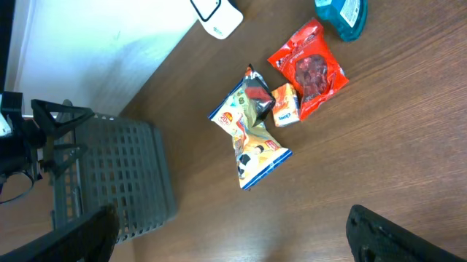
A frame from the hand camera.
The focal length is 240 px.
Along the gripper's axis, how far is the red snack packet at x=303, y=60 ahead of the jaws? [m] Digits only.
0.366

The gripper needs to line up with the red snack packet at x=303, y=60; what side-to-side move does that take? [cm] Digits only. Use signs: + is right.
+12.7

